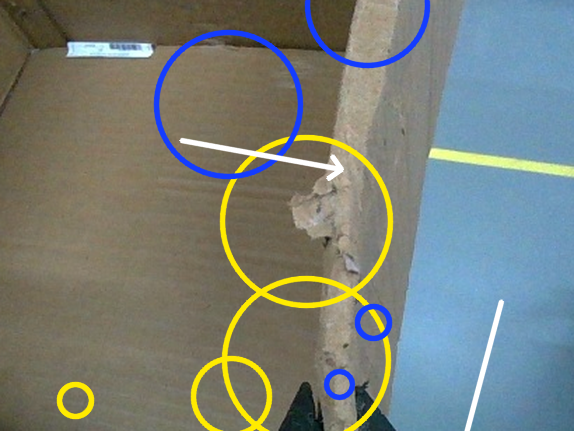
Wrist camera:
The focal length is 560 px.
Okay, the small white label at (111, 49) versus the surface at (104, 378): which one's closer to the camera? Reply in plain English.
It looks like the surface at (104, 378) is nearer.
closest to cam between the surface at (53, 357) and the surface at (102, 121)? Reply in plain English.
I'd say the surface at (53, 357).
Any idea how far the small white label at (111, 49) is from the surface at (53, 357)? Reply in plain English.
Roughly 8.7 in in a straight line.
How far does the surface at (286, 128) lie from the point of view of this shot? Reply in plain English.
About 13.5 in.
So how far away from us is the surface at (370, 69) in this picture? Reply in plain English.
3.9 in from the camera.
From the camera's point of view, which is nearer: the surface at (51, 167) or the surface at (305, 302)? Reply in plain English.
The surface at (305, 302) sits closer.
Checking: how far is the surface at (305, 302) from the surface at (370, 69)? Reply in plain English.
About 7.7 in.
